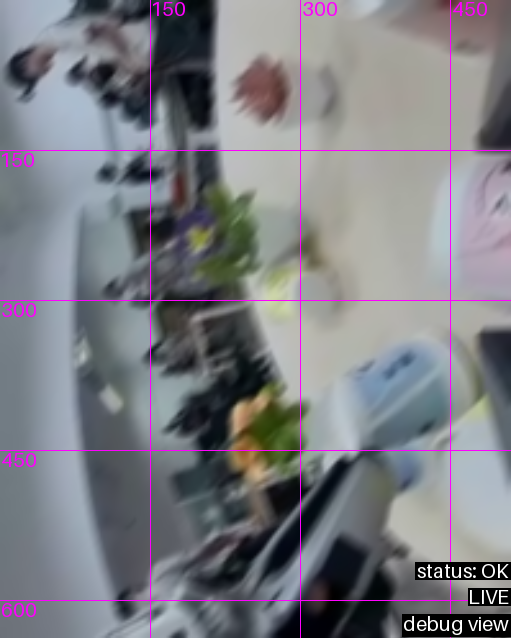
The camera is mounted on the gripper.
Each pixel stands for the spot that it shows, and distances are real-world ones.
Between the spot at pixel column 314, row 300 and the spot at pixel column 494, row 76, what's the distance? 0.29 m
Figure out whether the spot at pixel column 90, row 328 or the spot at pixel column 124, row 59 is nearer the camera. the spot at pixel column 124, row 59
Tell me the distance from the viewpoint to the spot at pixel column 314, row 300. 0.35 m
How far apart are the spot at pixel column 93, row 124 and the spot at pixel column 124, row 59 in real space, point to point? 3.18 m
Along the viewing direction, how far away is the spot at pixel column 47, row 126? 3.93 m
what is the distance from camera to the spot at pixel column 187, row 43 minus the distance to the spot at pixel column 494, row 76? 1.50 m
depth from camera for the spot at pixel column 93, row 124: 4.11 m
